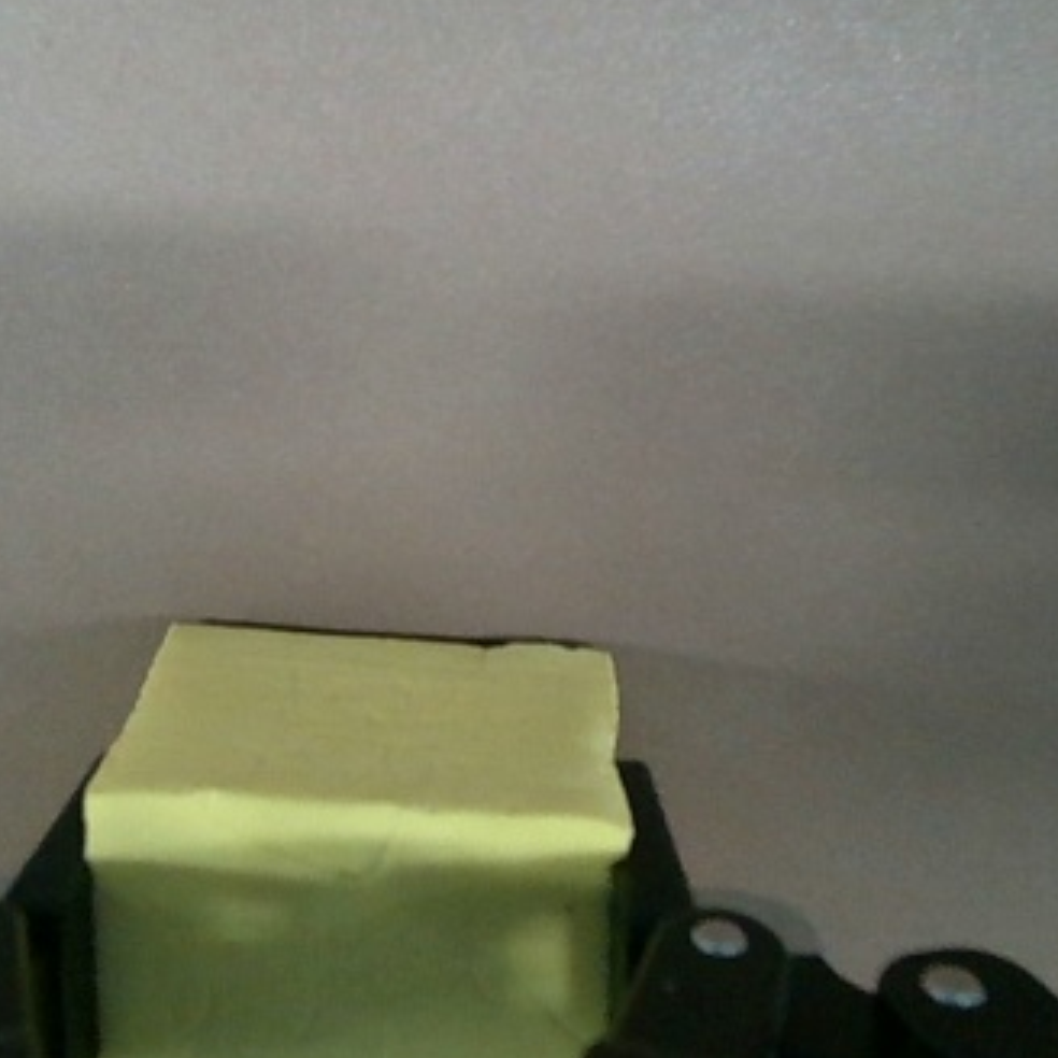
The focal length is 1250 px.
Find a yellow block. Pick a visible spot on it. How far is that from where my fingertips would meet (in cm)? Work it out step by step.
Where the fingertips would meet: pixel (370, 860), depth ~ 16.4 cm
Yellow block: pixel (356, 840), depth ~ 12.8 cm
Ahead = object depth - fingertip depth = 12.8 - 16.4 = -3.6 cm
Right of the fingertips ~ 0.1 cm
Down from the fingertips ~ -1.6 cm
Total distance = sqrt(ahead**2 + right**2 + down**2) = sqrt((-3.6)**2 + 0.1**2 + (-1.6)**2) = 3.9 cm
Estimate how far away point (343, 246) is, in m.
0.175
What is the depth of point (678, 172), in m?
0.174
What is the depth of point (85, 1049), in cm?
12.9
